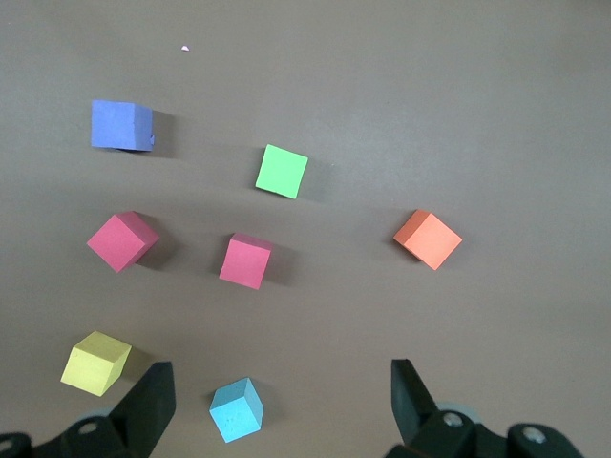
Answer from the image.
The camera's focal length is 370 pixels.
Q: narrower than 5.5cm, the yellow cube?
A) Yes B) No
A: B
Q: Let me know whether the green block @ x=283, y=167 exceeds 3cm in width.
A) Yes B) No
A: A
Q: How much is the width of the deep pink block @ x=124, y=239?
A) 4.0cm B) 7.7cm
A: B
